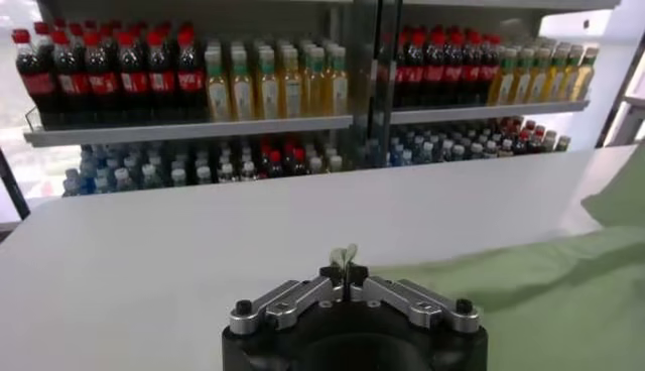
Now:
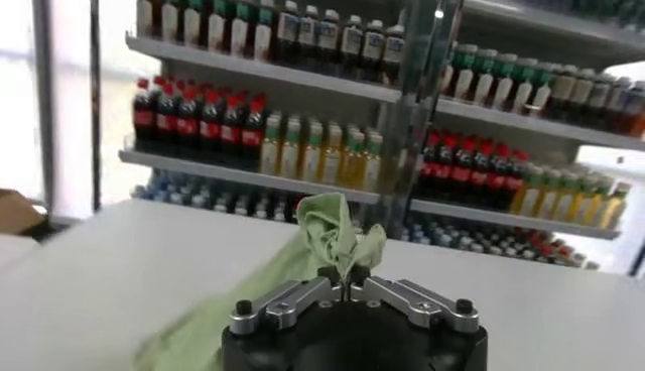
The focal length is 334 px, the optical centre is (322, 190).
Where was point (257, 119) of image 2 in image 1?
[192, 56]
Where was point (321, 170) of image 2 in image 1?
[284, 102]
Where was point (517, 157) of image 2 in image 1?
[489, 42]
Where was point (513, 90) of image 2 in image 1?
out of view
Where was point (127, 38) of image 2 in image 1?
out of view
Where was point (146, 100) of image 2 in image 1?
[35, 59]
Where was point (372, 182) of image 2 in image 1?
[342, 104]
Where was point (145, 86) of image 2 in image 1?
[27, 40]
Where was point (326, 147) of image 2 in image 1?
[283, 74]
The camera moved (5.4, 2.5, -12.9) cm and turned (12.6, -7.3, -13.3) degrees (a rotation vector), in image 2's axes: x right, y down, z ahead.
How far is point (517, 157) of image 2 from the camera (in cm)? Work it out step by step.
In image 1: (489, 42)
Lens distortion: small
Without the rotation = (489, 42) rotated by (-12.6, 7.3, 13.3) degrees = (556, 162)
Shift in x = 556 - 517 = 39 px
Pixels from centre = 556 - 322 = 234 px
Depth = (focal length · move right - pixels from centre · move ahead) / shift = (334 · 5.4 - 234 · (-12.9)) / 39 = (1803.6 - (-3018.6)) / 39 = 4822.2 / 39 = 123.6 cm
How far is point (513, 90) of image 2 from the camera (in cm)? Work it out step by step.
In image 1: out of view, so can't triangulate
Depth by eye ≈ 117.5 cm
